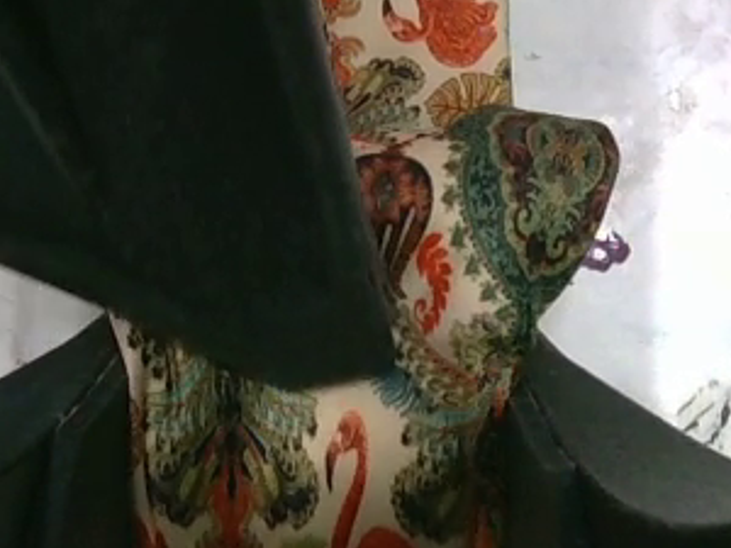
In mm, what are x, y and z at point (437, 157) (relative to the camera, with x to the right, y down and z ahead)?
(8, -13, 108)

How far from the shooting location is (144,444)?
11.1 centimetres

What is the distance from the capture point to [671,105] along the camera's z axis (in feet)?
0.53

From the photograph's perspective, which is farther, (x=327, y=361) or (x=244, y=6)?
(x=327, y=361)

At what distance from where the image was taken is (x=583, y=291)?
0.16 metres

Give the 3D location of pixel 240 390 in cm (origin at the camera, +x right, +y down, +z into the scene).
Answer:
(-1.5, 1.3, 11.3)

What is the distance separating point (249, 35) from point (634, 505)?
1.74 inches

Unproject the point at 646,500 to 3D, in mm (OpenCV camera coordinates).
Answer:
(20, 16, 68)

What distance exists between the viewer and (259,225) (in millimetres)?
89

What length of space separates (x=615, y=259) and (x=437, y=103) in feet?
0.16

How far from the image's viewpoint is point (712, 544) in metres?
0.04

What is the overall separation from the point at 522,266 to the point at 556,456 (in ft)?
0.10

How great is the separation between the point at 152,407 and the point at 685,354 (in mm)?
92

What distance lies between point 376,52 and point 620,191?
55 mm

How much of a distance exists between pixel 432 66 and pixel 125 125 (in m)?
0.06

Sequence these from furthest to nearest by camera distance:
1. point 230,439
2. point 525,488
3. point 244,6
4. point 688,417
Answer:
point 688,417 → point 230,439 → point 525,488 → point 244,6

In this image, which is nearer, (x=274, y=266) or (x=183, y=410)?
(x=274, y=266)

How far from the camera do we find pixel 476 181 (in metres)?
0.11

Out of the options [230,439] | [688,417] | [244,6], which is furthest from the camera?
[688,417]

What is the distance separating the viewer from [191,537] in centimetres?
11.4

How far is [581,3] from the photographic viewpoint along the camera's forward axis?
0.532 ft

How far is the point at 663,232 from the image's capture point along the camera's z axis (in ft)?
0.53

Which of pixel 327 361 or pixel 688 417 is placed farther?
pixel 688 417
